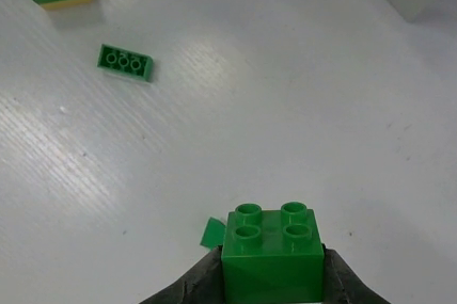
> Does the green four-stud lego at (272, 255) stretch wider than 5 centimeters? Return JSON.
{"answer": false}
